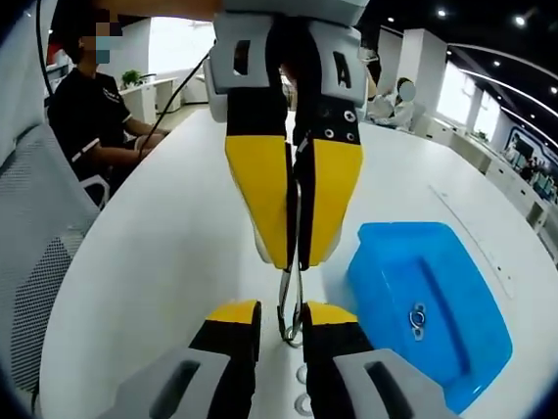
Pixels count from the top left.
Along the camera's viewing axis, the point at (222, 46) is 0.071 m out.
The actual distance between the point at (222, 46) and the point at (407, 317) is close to 0.232 m.
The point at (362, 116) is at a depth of 0.083 m.
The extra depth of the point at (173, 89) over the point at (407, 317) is 2.983 m.
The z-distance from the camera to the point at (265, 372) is 0.108 m.
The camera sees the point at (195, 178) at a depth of 0.279 m.
